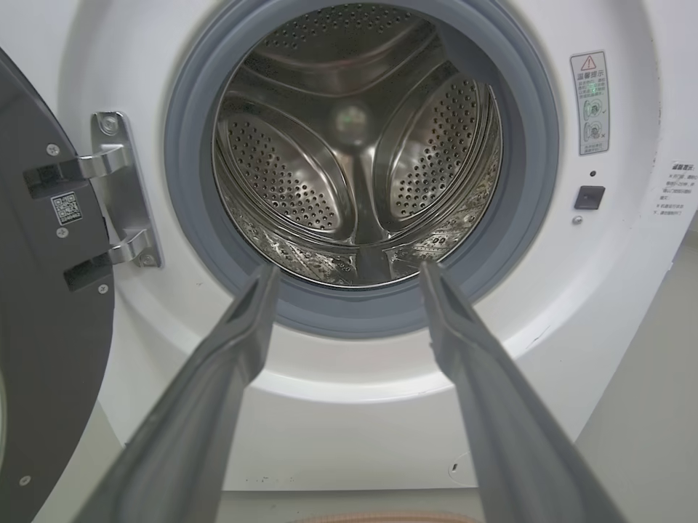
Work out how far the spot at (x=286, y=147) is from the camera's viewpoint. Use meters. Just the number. 0.679
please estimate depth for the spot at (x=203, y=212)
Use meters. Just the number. 0.328
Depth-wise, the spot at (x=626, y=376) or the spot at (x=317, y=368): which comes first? spot at (x=317, y=368)
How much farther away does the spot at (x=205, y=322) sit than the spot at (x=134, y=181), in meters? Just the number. 0.083
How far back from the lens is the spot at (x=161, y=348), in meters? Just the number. 0.383
